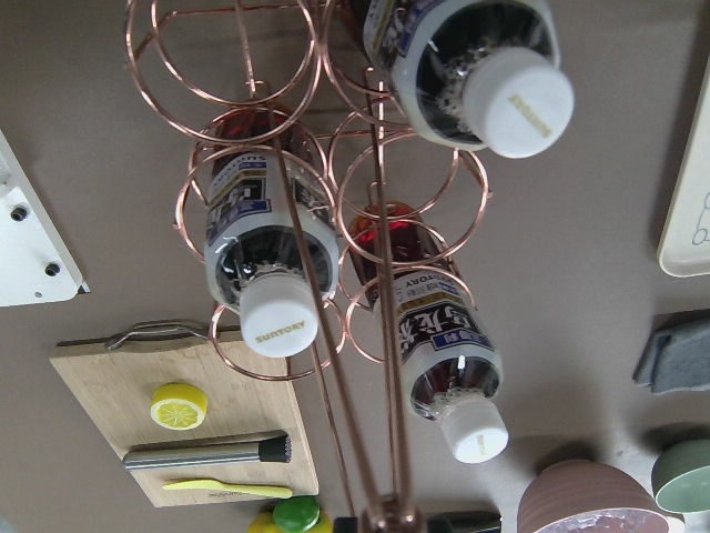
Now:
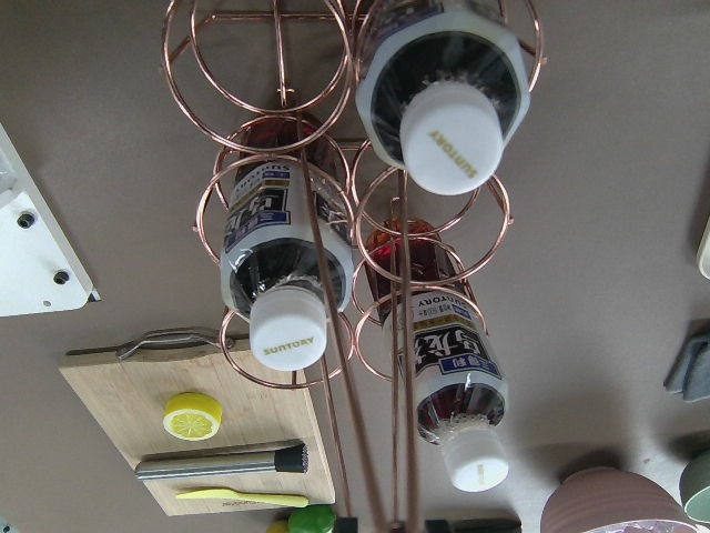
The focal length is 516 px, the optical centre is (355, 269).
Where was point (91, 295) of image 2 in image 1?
[81, 287]
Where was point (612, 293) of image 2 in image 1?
[580, 288]
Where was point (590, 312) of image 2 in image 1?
[559, 306]
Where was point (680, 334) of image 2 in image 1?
[646, 328]
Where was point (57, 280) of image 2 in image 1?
[48, 272]
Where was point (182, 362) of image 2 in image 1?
[168, 353]
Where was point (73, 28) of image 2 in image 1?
[65, 32]
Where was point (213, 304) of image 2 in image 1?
[199, 297]
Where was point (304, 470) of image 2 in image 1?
[287, 460]
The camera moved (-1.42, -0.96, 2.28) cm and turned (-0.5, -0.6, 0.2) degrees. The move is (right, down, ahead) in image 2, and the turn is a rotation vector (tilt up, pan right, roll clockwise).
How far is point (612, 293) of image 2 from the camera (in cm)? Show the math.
Same point in image 1: (580, 288)
Lens distortion: small
Without the rotation = (580, 288) rotated by (0.5, 0.6, -0.2) degrees = (586, 283)
Parallax in x = 586 − 612 = -26 px
Pixels from centre = 586 − 355 = 231 px
Depth = (focal length × move right − pixels from centre × move ahead) ÷ parallax = (516 × (-1.42) − 231 × 2.28) ÷ (-26) = (-732.72 − 526.68) ÷ (-26) = -1259.4 ÷ (-26) = 48.4 cm
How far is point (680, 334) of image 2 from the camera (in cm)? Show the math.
Same point in image 1: (646, 328)
Lens distortion: small
Without the rotation = (646, 328) rotated by (0.5, 0.6, -0.2) degrees = (653, 323)
Parallax in x = 653 − 680 = -27 px
Pixels from centre = 653 − 355 = 298 px
Depth = (focal length × move right − pixels from centre × move ahead) ÷ parallax = (516 × (-1.42) − 298 × 2.28) ÷ (-27) = (-732.72 − 679.44) ÷ (-27) = -1412.16 ÷ (-27) = 52.3 cm
